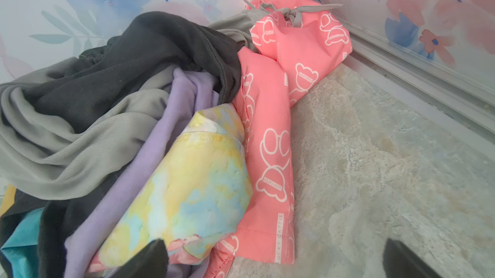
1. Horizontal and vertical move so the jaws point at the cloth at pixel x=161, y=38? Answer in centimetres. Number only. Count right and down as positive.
-11.1, -5.3
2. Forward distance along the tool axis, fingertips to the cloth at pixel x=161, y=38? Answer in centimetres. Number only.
18.1
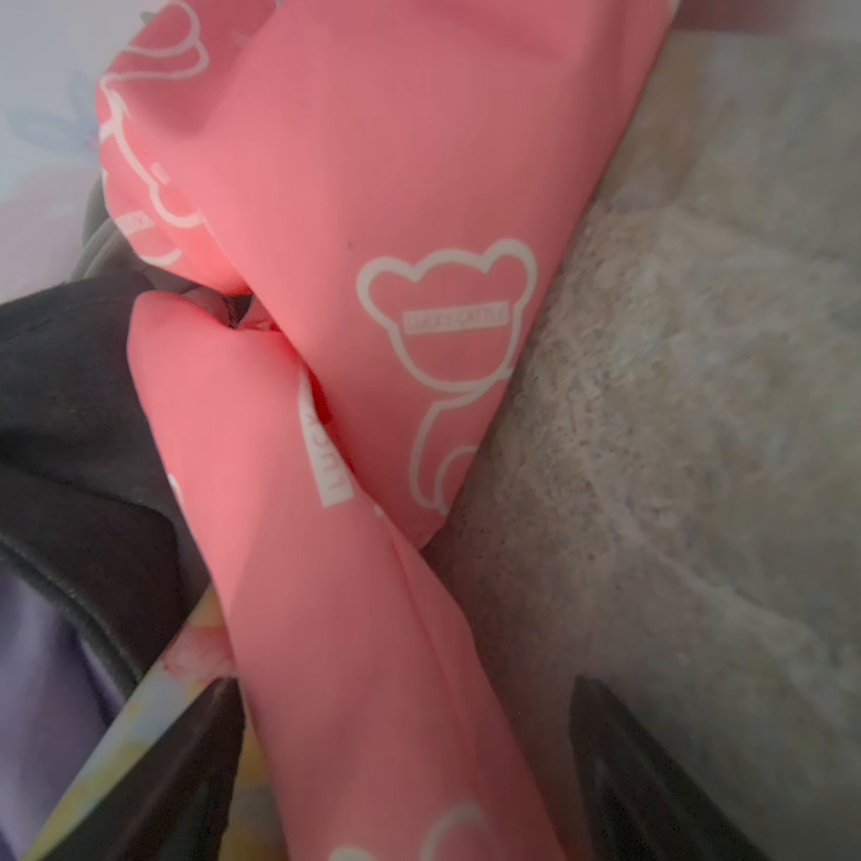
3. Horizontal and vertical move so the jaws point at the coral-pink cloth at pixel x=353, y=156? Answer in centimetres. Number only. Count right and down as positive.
-0.8, -9.0
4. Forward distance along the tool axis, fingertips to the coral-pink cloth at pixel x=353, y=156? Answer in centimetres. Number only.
3.5
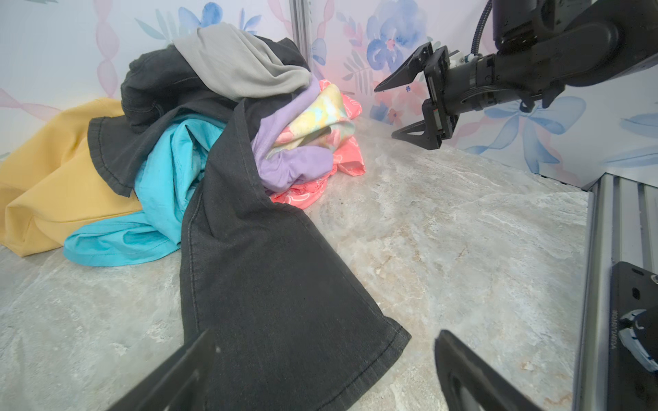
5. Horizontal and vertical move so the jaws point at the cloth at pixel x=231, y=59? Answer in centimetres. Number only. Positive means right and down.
-12.2, -11.9
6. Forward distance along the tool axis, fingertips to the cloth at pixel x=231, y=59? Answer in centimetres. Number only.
30.8
